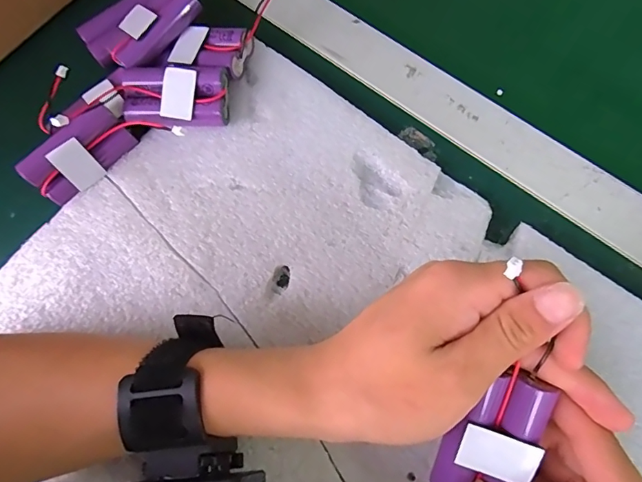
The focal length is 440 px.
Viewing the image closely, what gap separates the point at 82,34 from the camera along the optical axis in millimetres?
314

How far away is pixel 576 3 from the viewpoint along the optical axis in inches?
28.41

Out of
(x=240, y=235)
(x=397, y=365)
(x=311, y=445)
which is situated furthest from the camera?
(x=240, y=235)

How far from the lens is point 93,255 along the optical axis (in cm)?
27.1

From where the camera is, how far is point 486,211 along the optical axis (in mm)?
262

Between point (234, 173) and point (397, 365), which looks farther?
point (234, 173)

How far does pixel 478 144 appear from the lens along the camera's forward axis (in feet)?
0.940

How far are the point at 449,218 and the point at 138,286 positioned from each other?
19.2 cm

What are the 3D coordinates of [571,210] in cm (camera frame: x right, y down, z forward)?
(15.5, -1.9, 27.1)

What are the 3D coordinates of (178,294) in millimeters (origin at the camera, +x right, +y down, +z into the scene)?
(-85, 32, 261)

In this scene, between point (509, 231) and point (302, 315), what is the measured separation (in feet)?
0.445

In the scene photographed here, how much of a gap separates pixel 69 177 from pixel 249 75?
0.445 feet

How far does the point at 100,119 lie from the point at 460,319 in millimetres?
247

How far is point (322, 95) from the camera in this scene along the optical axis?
29.2 centimetres

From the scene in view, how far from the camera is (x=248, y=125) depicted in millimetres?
290

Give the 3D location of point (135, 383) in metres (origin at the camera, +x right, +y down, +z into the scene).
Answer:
(-0.079, 0.061, 0.186)

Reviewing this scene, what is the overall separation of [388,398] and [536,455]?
0.068 meters

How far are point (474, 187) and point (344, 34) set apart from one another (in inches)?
5.89

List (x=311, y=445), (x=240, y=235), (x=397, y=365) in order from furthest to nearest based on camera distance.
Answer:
(x=240, y=235)
(x=311, y=445)
(x=397, y=365)

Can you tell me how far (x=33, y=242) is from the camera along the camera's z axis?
279mm

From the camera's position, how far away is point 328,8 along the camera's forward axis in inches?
12.81

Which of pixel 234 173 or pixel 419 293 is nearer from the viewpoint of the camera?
pixel 419 293

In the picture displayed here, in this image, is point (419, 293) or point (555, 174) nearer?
point (419, 293)
